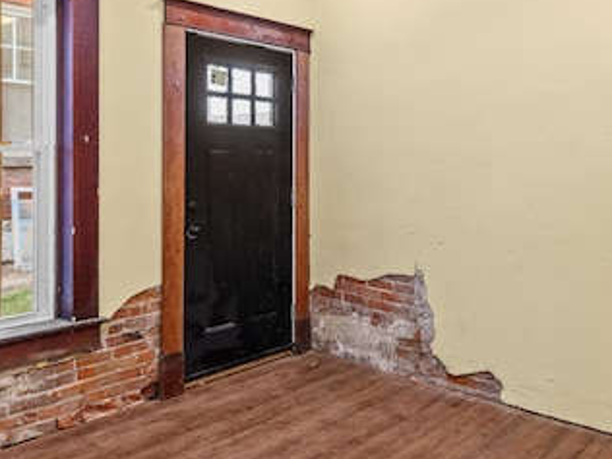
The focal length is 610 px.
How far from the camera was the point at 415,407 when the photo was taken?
339 cm

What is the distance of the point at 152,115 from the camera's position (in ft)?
11.6

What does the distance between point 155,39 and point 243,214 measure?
1197 mm

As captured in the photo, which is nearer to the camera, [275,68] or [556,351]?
[556,351]

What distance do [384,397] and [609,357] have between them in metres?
1.26

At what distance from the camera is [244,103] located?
13.2ft

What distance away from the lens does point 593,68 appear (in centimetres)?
284

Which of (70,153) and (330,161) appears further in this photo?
(330,161)

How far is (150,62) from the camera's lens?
3.50m

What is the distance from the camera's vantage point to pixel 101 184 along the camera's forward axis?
338 cm

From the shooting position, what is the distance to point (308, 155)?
14.2ft

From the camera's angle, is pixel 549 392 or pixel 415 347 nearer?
pixel 549 392

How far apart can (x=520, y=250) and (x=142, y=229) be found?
2.09 metres

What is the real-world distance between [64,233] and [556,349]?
2.62m

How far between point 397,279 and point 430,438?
1098 millimetres

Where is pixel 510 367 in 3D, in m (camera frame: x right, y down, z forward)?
(1.13, 0.76, 3.32)

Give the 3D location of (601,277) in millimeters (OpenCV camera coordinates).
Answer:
(1475, 243, 2912)

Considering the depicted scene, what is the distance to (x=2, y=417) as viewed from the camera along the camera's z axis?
312 cm

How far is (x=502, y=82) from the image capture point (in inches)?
126

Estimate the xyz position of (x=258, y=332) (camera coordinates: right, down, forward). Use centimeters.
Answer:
(-29, 67, 418)

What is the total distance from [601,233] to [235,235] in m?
2.22
